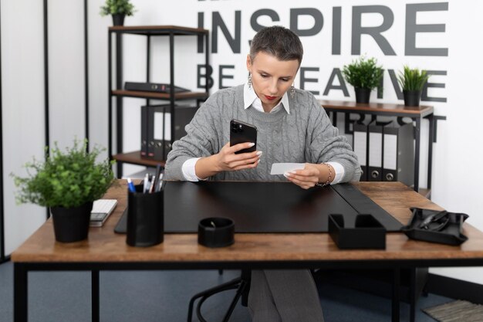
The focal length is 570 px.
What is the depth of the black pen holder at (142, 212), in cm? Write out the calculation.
Edge pixels: (142, 184), (142, 247)
Real size ≈ 14.3 cm
Size in pixels = 247 - 184 = 63 px
Depth = focal length · real size / size in pixels = 570 · 14.3 / 63 = 129.4 cm
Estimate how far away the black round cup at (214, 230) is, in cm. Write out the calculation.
Edge pixels: (197, 232), (234, 232)
Real size ≈ 8.4 cm
Size in pixels = 234 - 197 = 37 px
Depth = focal length · real size / size in pixels = 570 · 8.4 / 37 = 129.4 cm
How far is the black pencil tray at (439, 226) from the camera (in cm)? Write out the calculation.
Edge pixels: (401, 229), (467, 238)
Real size ≈ 16.0 cm
Size in pixels = √((467 - 401)² + (238 - 229)²) = 67 px
Depth = focal length · real size / size in pixels = 570 · 16.0 / 67 = 136.1 cm
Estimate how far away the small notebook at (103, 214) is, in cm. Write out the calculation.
Edge pixels: (100, 198), (100, 226)
Real size ≈ 7.5 cm
Size in pixels = 226 - 198 = 28 px
Depth = focal length · real size / size in pixels = 570 · 7.5 / 28 = 152.7 cm
